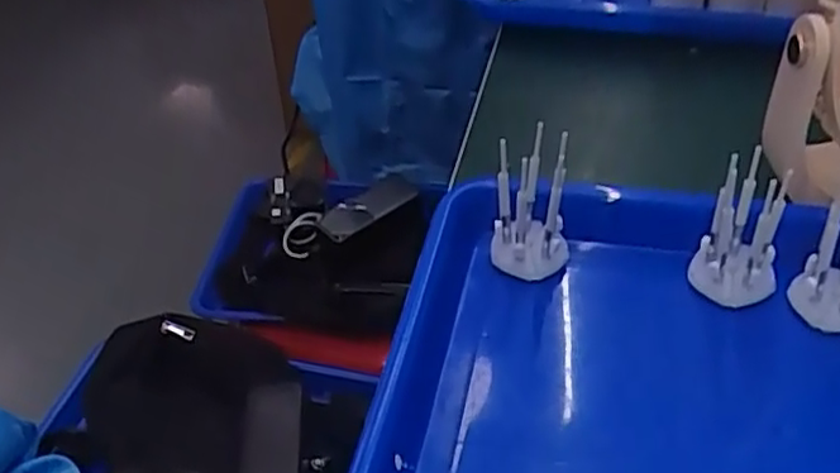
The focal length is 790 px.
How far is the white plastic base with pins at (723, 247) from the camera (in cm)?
37.5
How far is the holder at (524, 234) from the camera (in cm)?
39.5
